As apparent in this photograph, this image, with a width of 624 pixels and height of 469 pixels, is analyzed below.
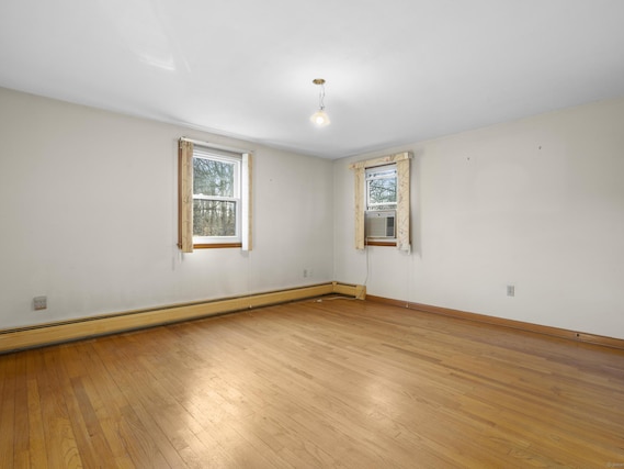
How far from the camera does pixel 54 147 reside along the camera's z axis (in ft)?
10.8

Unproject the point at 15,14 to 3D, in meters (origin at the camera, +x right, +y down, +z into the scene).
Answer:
(-1.89, -1.40, 2.05)

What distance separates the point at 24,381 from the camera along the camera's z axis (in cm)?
243

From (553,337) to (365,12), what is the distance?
3.74 m

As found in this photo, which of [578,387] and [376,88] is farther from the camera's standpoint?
[376,88]

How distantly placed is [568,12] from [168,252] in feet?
14.1

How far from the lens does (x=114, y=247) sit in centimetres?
364

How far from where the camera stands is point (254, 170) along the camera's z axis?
16.3 ft

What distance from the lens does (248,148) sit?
15.9ft

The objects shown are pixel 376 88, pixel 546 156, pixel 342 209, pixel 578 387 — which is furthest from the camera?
pixel 342 209

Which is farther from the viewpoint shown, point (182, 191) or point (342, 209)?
point (342, 209)

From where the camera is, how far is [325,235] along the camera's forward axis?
5.98 m

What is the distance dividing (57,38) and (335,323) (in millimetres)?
3741

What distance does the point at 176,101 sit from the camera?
3367mm

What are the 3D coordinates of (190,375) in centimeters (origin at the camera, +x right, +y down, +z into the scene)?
(-97, 112, 255)

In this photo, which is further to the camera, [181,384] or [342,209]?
[342,209]

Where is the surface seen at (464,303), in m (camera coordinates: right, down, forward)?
(2.06, 0.93, 4.31)

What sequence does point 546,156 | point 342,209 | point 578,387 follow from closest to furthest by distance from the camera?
point 578,387, point 546,156, point 342,209

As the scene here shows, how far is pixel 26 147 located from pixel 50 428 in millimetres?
2693

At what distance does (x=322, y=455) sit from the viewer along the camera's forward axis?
161cm

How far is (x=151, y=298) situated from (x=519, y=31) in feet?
14.3

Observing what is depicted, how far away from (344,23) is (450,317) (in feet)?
12.3

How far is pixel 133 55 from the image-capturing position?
2.50 meters
